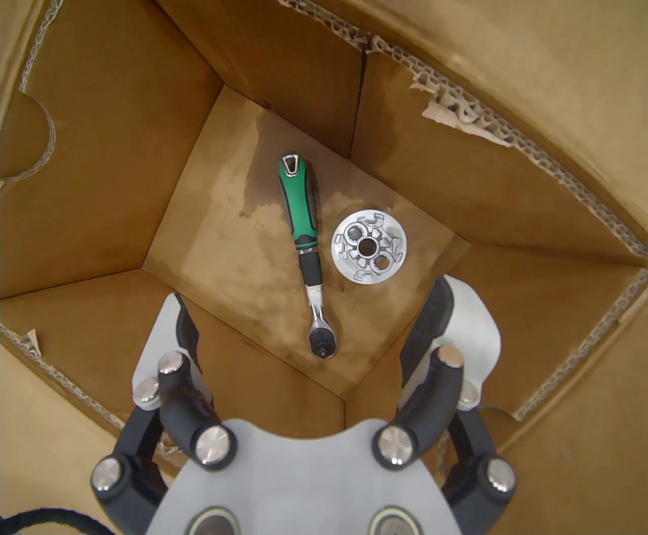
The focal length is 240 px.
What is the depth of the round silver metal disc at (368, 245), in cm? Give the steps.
Physical size ~ 5.9 cm
Edge pixels: (368, 209), (368, 284)
Size in the image = 284 - 209 = 75 px
Distance from the camera = focal length * physical size / size in the image = 240 * 5.9 / 75 = 18.9 cm
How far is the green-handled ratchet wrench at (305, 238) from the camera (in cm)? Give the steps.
Physical size ~ 20.0 cm
Edge pixels: (291, 154), (325, 358)
Size in the image = sqrt((325 - 291)**2 + (358 - 154)**2) = 207 px
Distance from the camera = focal length * physical size / size in the image = 240 * 20.0 / 207 = 23.2 cm
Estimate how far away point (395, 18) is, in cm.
6.6
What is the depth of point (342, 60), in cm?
9.8
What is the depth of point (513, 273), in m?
0.16
